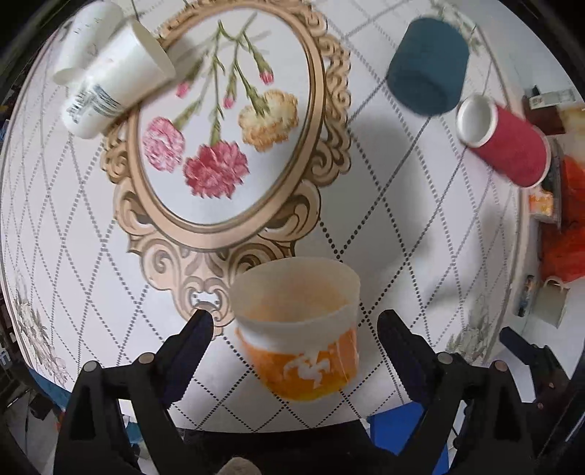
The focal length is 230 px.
(1) Give me the range from the camera to point (207, 398). (in inches)
Solution: 6.5
(2) How far from the camera would you say point (264, 430) is in inches?
Solution: 7.1
(3) How far is point (403, 311) away from point (390, 387) in inches?
Solution: 3.8
(4) Distance of point (390, 387) from the lens in inches?
Solution: 7.5
(5) From this vantage point, how far off is point (403, 311) in inches?
Solution: 6.9
(6) Work out whether point (221, 173) or point (315, 404) is the more distant one.
Solution: point (315, 404)
